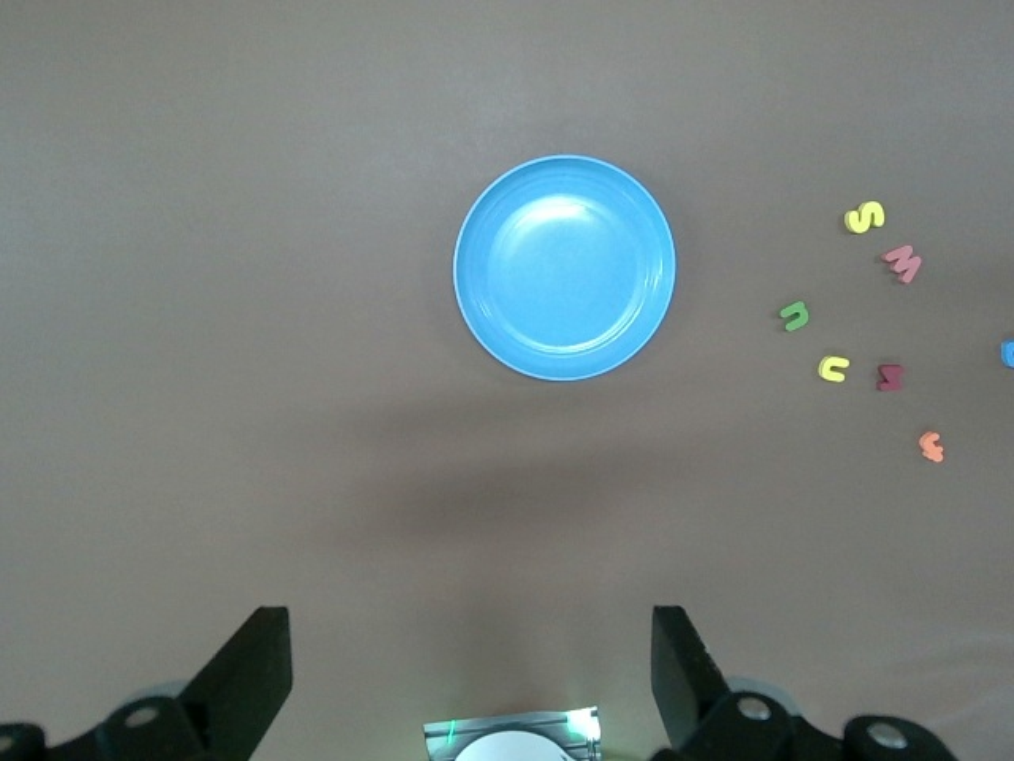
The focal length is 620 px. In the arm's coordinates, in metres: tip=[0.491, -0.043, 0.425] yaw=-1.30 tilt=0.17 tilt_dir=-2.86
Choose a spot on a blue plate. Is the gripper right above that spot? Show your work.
Blue plate: pixel (564, 268)
Going straight down, the gripper lands at: (499, 340)
Offset right in the picture ~ 0.061 m
Offset up in the picture ~ 0.063 m
Picture right, in the arm's axes = (cos(yaw), sin(yaw)) = (cos(-1.30), sin(-1.30)) = (0.267, -0.964)
Picture up, in the arm's axes = (-sin(yaw), cos(yaw)) = (0.964, 0.267)
Move = offset right * picture right + offset up * picture up = 0.061 * (0.267, -0.964) + 0.063 * (0.964, 0.267) = (0.077, -0.042) m
New position = tip + move = (0.491, -0.043) + (0.077, -0.042) = (0.568, -0.085) m
Length of the move = sqrt(0.077**2 + (-0.042)**2) = 0.088 m
Lined up (within 0.02 m)? 0.088 >= 0.02, so no
